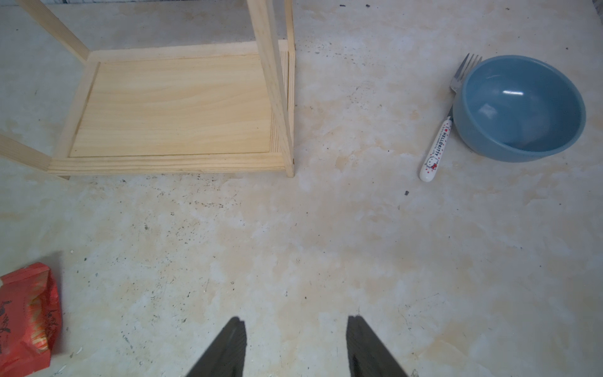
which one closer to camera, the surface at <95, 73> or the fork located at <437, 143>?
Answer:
Going with the fork located at <437, 143>.
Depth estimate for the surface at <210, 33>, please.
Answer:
Approximately 33.7 centimetres.
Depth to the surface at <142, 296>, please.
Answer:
23.4 centimetres or so.
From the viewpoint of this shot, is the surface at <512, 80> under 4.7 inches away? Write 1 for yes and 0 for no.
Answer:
0
